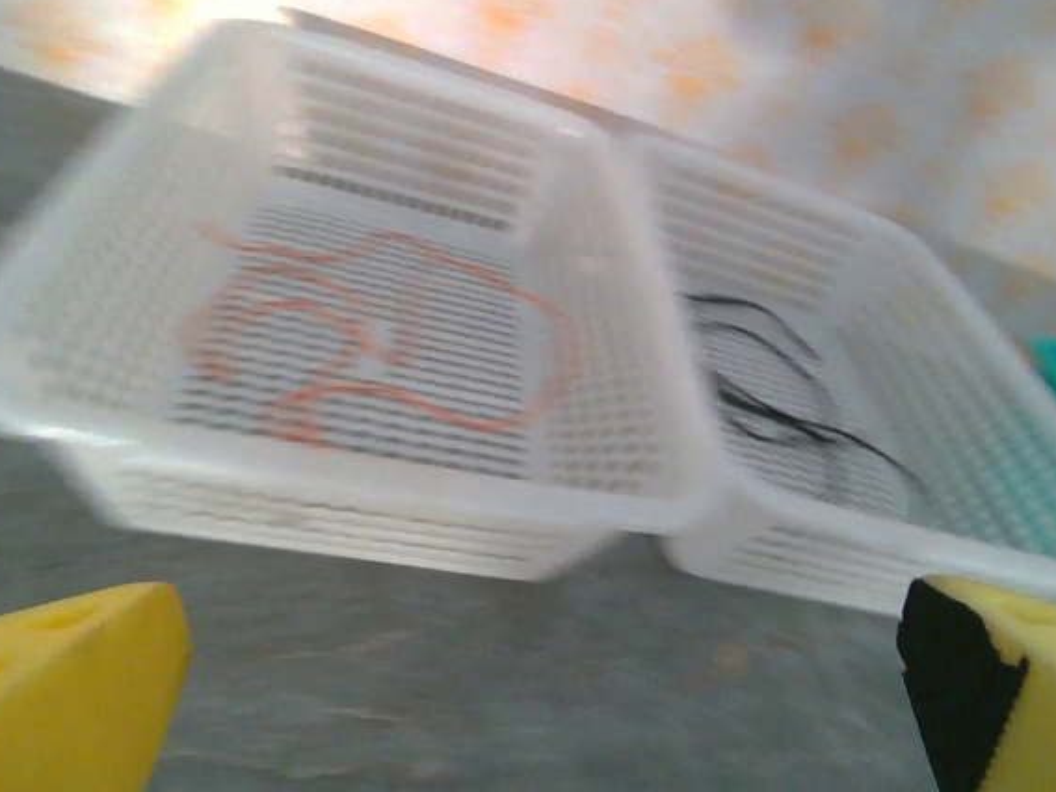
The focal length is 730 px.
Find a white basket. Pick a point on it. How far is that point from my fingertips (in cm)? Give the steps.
Where the fingertips would meet: at (539, 618), depth ≈ 9.4 cm
White basket: at (289, 140), depth ≈ 48.6 cm
Forward = object depth - fingertip depth = 48.6 - 9.4 = 39.2 cm
Right of the fingertips ≈ -16.2 cm
Down from the fingertips ≈ -17.3 cm
Straight-line distance = √(forward² + right² + down²) = √(39.2² + (-16.2)² + (-17.3)²) = 45.8 cm
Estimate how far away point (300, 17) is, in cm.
49.4
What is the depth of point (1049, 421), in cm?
42.6
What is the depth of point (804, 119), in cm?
54.5
